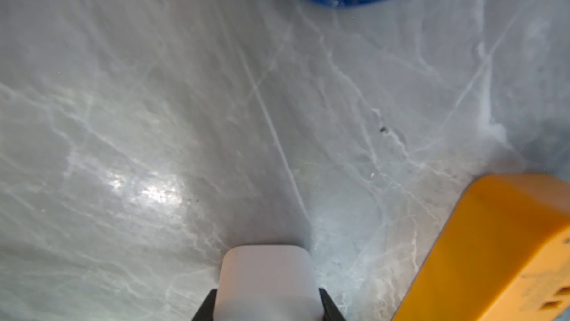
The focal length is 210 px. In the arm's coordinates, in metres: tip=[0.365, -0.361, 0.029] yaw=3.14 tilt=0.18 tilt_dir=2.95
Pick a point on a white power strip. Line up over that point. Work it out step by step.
White power strip: at (265, 269)
Spot straight below the gripper: (269, 300)
Error right in the image: about -0.002 m
Error up in the image: about 0.022 m
Image right, in the arm's axes = (cos(yaw), sin(yaw)) = (cos(3.14), sin(3.14)) = (-1.000, 0.002)
Image up, in the arm's axes = (-sin(yaw), cos(yaw)) = (-0.002, -1.000)
Move = error right * image right + error up * image up = -0.002 * (-1.000, 0.002) + 0.022 * (-0.002, -1.000) = (0.002, -0.022) m
Target = tip + move = (0.365, -0.361) + (0.002, -0.022) = (0.367, -0.383) m
Length of the move = sqrt(0.002^2 + (-0.022)^2) = 0.022 m
Lined up to begin with (within 0.02 m)? 0.022 >= 0.02, so no
